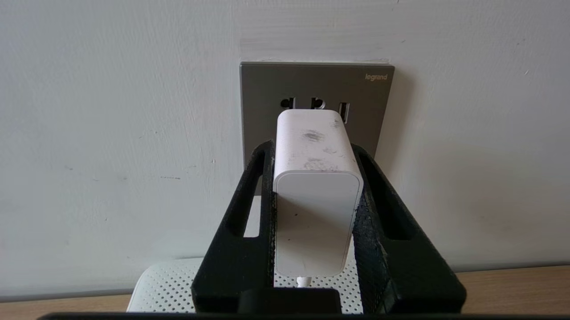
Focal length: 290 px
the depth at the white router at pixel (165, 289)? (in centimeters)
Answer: 21.5 cm or so.
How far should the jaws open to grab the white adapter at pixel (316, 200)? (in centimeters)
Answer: I'd estimate 2.9 cm.
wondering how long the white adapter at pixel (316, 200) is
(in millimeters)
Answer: It comes to about 72 mm.
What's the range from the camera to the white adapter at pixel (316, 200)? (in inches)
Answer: Maybe 3.9 in.
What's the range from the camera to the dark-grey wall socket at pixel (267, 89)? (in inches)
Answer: Maybe 6.4 in.
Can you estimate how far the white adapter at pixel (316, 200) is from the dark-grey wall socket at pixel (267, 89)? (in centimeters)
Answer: ~8.6 cm
